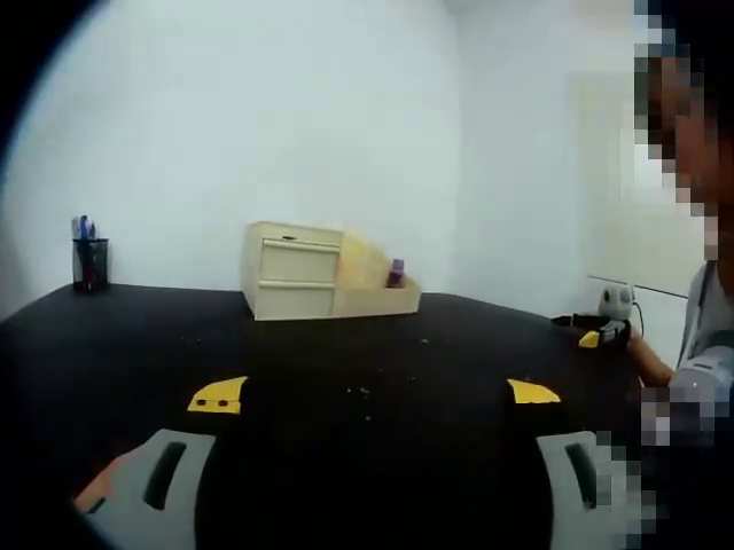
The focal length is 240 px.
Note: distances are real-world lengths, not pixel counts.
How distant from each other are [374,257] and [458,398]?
496mm

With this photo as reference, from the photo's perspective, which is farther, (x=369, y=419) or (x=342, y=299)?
(x=342, y=299)

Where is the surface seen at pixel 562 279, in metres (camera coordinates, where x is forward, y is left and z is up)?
(0.568, -0.576, -0.011)

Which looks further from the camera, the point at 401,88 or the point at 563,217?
the point at 401,88

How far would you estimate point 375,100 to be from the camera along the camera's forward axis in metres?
0.61

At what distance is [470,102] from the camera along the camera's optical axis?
784 millimetres

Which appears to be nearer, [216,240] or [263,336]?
[263,336]

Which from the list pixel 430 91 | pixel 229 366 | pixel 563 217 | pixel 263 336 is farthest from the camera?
pixel 430 91

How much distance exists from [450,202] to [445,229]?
0.367 ft

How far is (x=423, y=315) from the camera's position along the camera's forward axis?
50.5 centimetres

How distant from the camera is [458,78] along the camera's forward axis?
810 millimetres

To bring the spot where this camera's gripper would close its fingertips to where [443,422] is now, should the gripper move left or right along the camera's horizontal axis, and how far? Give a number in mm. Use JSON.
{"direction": "right", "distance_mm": 57}

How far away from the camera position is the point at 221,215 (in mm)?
443

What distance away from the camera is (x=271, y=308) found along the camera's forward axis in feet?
1.12

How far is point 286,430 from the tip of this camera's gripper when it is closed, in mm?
73

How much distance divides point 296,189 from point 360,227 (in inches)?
8.20

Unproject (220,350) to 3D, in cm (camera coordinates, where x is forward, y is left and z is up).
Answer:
(21.4, 16.1, -8.0)

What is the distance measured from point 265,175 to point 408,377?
501 millimetres

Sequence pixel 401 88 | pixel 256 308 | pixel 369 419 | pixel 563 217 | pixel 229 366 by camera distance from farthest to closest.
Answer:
pixel 401 88 > pixel 563 217 > pixel 256 308 > pixel 229 366 > pixel 369 419

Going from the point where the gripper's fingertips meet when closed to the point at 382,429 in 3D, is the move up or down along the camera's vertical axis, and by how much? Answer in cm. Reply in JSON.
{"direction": "down", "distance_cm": 5.7}

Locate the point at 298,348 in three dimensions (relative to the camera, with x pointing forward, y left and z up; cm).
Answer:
(26.3, 8.4, -8.5)

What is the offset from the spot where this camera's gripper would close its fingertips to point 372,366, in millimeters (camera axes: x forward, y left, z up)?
(122, -3, -46)

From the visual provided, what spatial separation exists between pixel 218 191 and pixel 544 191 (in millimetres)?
905

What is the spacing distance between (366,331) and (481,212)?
0.68 metres

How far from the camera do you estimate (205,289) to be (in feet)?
1.47

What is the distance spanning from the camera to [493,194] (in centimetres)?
75.7

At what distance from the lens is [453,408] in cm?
17.3
